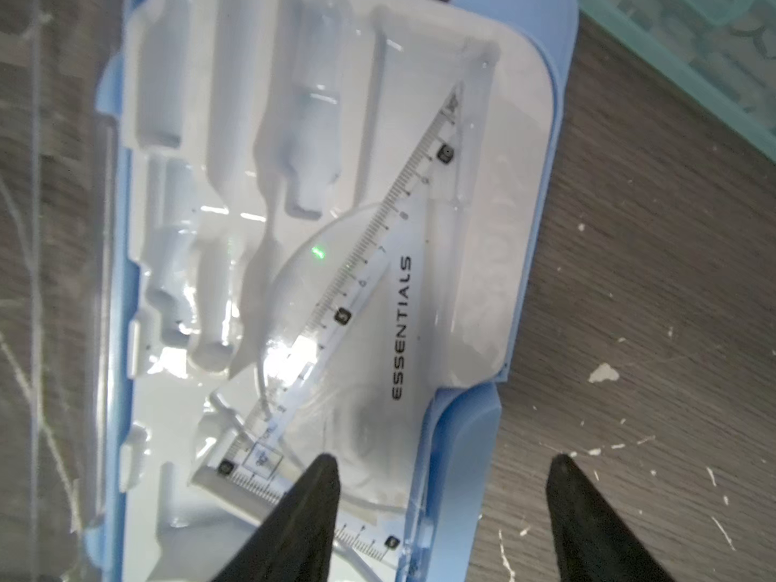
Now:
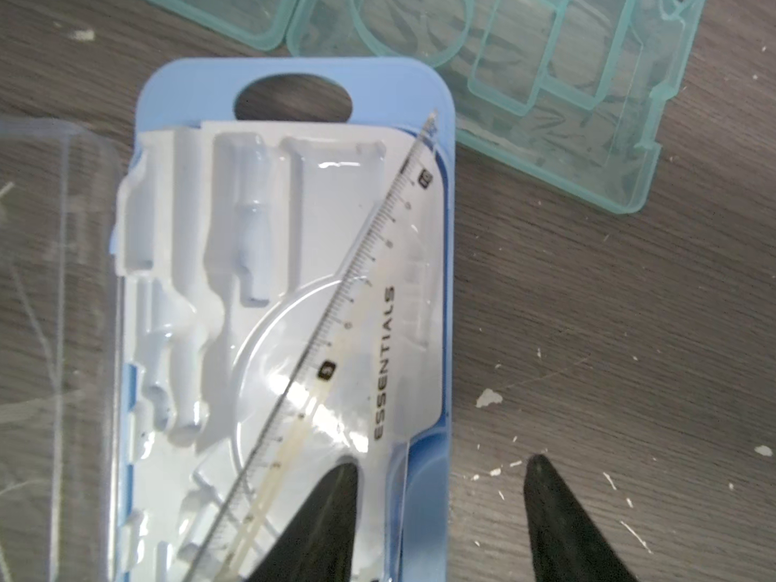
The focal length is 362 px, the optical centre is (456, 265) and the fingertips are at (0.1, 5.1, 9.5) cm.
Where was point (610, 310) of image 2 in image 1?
[762, 295]
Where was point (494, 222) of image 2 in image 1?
[653, 165]
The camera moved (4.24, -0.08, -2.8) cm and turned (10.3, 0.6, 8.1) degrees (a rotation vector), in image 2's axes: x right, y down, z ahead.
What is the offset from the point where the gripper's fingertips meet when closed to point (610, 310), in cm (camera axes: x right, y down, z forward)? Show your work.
Match in image 1: (762, 295)
Lens distortion: small
Corrected for the turn = (762, 295) rotated by (-10.3, -0.6, -8.1) degrees = (768, 317)
Parallax in x = 768 - 610 = 158 px
Pixels from centre = 768 - 456 = 312 px
Depth = (focal length · move right - pixels from centre · move ahead) / parallax = (362 · 4.24 - 312 · (-2.8)) / 158 = (1534.88 - (-873.6)) / 158 = 2408.48 / 158 = 15.2 cm
Right of the camera = (x - centre x) · depth / focal length = (610 - 456) · 15.2 / 362 = 6.5 cm
Down from the camera = (y - centre y) · depth / focal length = (310 - 265) · 15.2 / 362 = 1.9 cm
From the fingertips = (right, down, depth) - fingertips = (6.5, 1.9, 15.2) - (0.1, 5.1, 9.5) = (6.4, -3.2, 5.7) cm
Between the fingers? no
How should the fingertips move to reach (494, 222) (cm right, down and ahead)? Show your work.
Match in image 1: (653, 165)
Lens distortion: small
Corrected for the turn = (653, 165) rotated by (-10.3, -0.6, -8.1) degrees = (630, 208)
Parallax in x = 630 - 494 = 136 px
Pixels from centre = 630 - 456 = 174 px
Depth = (focal length · move right - pixels from centre · move ahead) / parallax = (362 · 4.24 - 174 · (-2.8)) / 136 = (1534.88 - (-487.2)) / 136 = 2022.08 / 136 = 14.9 cm
Right of the camera ≈ 1.6 cm
Down from the camera ≈ -1.6 cm
From the fingertips = (right, down, depth) - fingertips = (1.6, -1.6, 14.9) - (0.1, 5.1, 9.5) = (1.5, -6.7, 5.4) cm
Between the fingers? no
